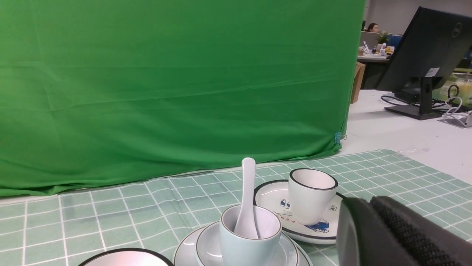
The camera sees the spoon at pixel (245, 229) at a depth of 41.7 cm.
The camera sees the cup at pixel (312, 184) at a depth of 56.1 cm.
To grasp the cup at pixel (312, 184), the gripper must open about 7.3 cm.
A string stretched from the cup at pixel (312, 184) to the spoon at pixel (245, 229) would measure 18.9 cm.
